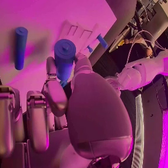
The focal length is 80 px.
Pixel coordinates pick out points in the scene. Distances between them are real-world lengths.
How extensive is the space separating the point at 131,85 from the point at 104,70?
164.8cm

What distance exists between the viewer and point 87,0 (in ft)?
0.357

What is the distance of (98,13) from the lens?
0.531 feet

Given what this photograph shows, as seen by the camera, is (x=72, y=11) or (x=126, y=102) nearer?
(x=72, y=11)

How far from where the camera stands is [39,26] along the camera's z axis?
0.083 meters

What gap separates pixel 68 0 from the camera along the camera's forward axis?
85 mm

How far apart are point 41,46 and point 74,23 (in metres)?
0.063

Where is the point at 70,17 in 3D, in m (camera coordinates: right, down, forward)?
(-0.018, -0.090, 0.114)

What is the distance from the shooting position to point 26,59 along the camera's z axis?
0.342 feet

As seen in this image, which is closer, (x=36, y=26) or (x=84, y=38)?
(x=36, y=26)

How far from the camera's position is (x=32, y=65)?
0.124 m

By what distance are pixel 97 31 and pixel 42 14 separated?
182 millimetres

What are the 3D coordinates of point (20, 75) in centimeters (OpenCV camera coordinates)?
(-11.6, -1.2, 11.5)

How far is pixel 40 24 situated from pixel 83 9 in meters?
0.082

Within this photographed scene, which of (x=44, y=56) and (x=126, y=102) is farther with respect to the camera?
(x=126, y=102)

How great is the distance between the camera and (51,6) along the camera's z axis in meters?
0.074

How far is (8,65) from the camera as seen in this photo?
3.04 inches
